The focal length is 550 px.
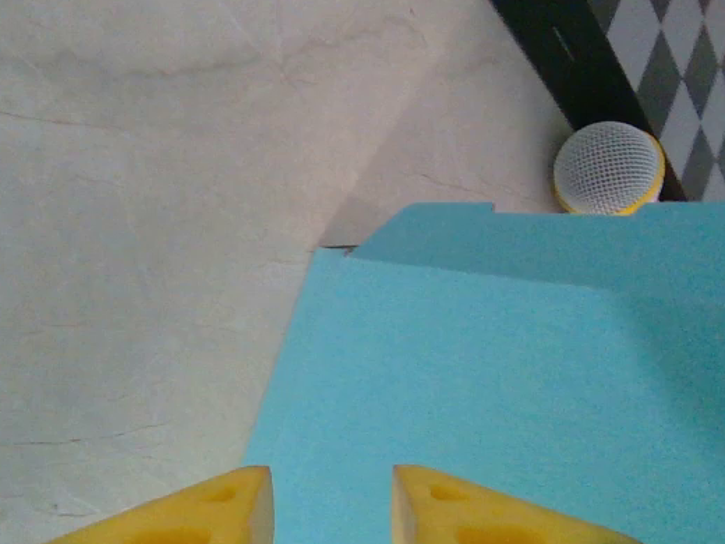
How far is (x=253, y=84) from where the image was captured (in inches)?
7.11

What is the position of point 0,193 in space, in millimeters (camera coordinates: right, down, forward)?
(-93, -20, 135)

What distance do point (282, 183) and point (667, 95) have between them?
0.743ft

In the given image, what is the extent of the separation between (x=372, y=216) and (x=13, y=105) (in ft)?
0.428

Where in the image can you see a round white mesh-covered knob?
(608, 168)

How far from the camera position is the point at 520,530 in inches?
2.77

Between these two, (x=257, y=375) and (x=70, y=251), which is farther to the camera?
(x=257, y=375)

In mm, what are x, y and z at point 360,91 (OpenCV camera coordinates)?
(-1, -69, 211)

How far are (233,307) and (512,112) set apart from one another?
177mm

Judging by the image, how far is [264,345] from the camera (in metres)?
0.195

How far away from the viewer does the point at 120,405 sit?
0.162 m

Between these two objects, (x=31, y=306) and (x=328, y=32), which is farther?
(x=328, y=32)

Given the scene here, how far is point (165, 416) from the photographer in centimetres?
17.2

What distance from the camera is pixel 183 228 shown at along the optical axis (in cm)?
16.9

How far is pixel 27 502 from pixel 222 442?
0.062 m

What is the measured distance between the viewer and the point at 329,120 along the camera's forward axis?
0.667ft

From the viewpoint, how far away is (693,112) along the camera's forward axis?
32.7 centimetres

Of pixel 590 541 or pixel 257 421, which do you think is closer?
pixel 590 541
